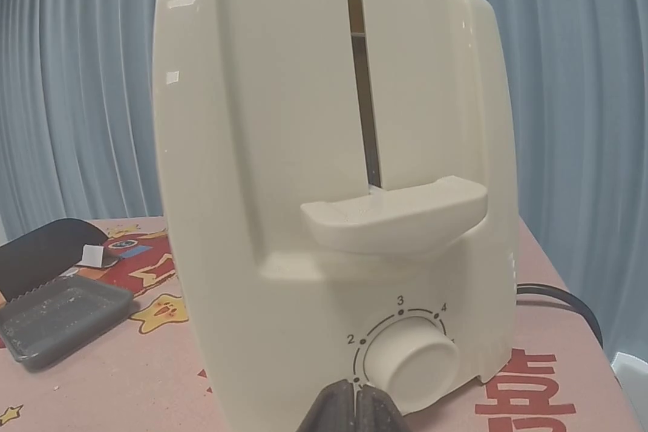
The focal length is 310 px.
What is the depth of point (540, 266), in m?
0.227
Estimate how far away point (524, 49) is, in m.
0.732
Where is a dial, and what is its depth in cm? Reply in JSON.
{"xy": [415, 363], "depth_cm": 9.1}
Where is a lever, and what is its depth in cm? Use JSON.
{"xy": [396, 212], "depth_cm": 7.2}
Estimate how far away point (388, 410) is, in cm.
7.3
